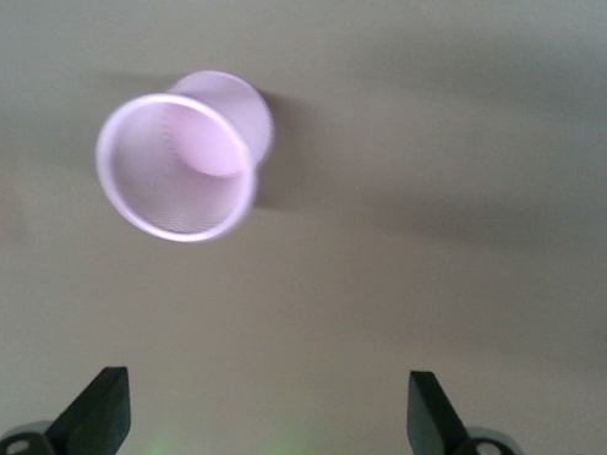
larger camera distance the spot at (420, 324) or the spot at (116, 81): spot at (420, 324)
the spot at (43, 39) depth (centimetres): 33.5
the spot at (247, 394) distance from lens (centimetres): 48.0
the spot at (272, 427) / the spot at (116, 81) distance (centimetres): 36.8
the spot at (47, 358) z-depth (centimetres): 48.5
the spot at (272, 427) observed depth (centimetres): 49.9
the spot at (574, 285) depth value (centimetres): 38.8
